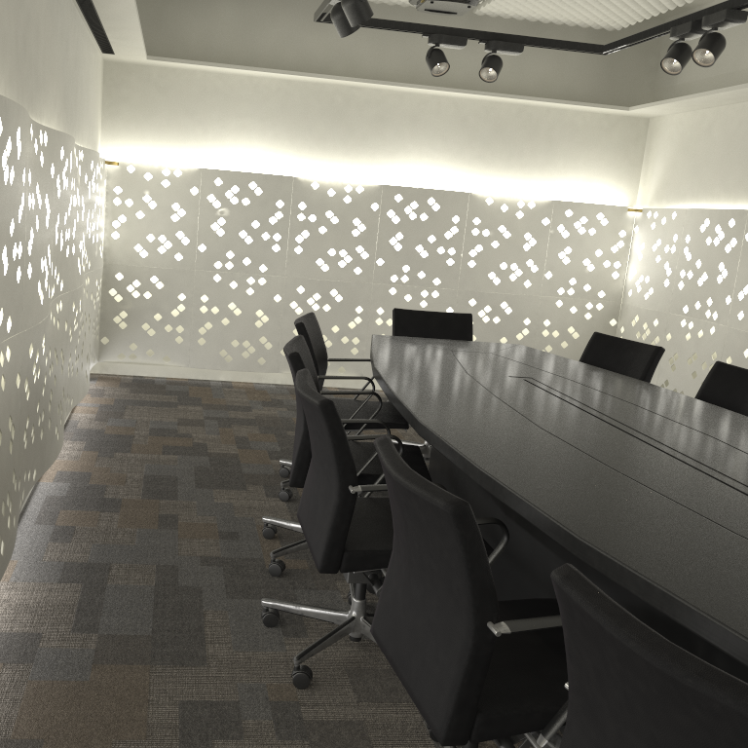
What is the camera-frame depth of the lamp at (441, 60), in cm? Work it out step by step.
Edge pixels: (438, 34), (438, 77)
Physical size across the line of sight ≈ 20.4 cm
Size in pixels = 77 − 34 = 43 px
Focal length ≈ 860 px
Distance = focal length × physical size ÷ size in pixels = 860 × 20.4 ÷ 43 = 408.0 cm
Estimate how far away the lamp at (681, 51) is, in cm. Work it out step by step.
Edge pixels: (696, 20), (668, 74)
Physical size across the line of sight ≈ 25.1 cm
Size in pixels = √((696 − 668)² + (74 − 20)²) = 61 px
Distance = focal length × physical size ÷ size in pixels = 860 × 25.1 ÷ 61 = 353.9 cm
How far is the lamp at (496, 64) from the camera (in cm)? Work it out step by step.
Edge pixels: (484, 48), (524, 48)
Physical size across the line of sight ≈ 18.9 cm
Size in pixels = 524 − 484 = 40 px
Distance = focal length × physical size ÷ size in pixels = 860 × 18.9 ÷ 40 = 406.3 cm
